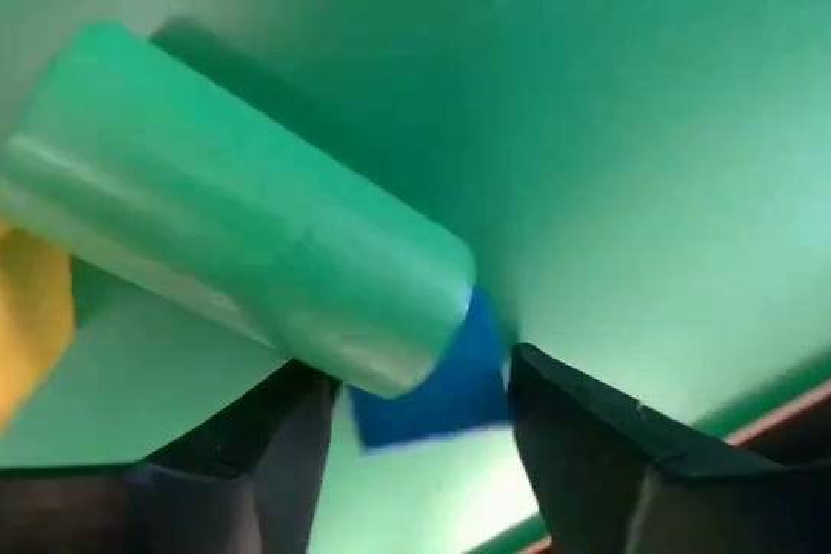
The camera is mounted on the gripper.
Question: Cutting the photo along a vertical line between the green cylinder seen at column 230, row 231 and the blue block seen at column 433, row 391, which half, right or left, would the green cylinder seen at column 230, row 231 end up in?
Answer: Left

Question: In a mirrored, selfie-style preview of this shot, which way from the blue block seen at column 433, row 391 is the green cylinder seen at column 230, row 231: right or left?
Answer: Right

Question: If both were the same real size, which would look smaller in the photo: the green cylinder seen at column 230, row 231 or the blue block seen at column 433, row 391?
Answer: The blue block

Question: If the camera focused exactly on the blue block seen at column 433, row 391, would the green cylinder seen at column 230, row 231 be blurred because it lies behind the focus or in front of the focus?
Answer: In front of the focus

